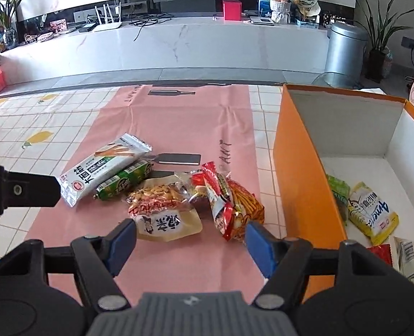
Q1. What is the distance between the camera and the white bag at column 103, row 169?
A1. Close to 34cm.

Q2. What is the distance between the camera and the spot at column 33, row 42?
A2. Close to 157cm.

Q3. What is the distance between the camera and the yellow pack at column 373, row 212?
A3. Close to 30cm.

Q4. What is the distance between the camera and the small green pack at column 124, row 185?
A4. Close to 33cm.

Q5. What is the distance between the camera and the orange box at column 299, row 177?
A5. Close to 26cm.

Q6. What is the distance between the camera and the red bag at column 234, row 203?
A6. Close to 25cm.

